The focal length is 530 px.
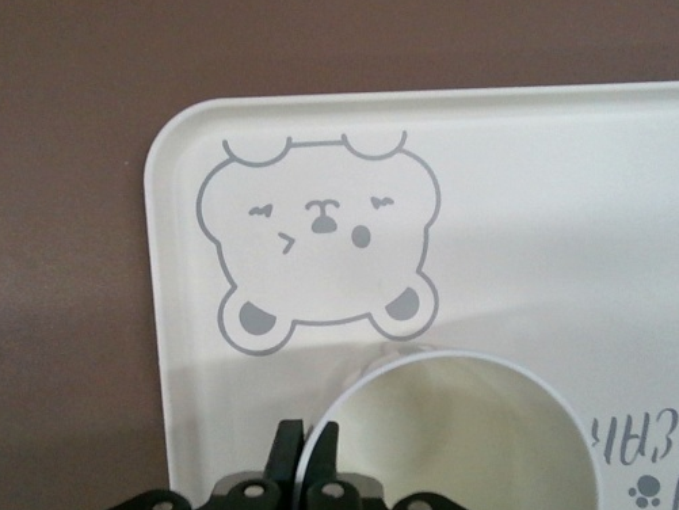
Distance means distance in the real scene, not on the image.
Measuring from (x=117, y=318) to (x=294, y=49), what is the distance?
13.6 cm

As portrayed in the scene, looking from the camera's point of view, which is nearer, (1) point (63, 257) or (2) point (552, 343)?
(1) point (63, 257)

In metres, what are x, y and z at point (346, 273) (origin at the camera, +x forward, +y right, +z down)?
(0.224, 0.003, 0.008)

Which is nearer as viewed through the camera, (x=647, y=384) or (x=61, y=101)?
(x=61, y=101)

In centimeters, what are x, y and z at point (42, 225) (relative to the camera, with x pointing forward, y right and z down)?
(21.3, -12.1, -1.2)

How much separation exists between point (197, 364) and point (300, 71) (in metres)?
0.132

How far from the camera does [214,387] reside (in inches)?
8.47

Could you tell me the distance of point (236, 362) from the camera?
217 millimetres

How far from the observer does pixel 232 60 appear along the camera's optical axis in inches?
8.88

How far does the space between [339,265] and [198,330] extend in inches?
2.54

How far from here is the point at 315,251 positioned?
8.77 inches

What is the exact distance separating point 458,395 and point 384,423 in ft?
0.102

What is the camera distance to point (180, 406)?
0.212m

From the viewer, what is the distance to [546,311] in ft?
0.772

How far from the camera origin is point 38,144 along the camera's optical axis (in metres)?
0.214

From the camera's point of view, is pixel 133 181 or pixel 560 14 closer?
pixel 133 181

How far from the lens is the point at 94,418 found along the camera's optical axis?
0.695ft

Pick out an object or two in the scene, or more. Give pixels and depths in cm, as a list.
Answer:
- tray [579,212]: 23.9 cm
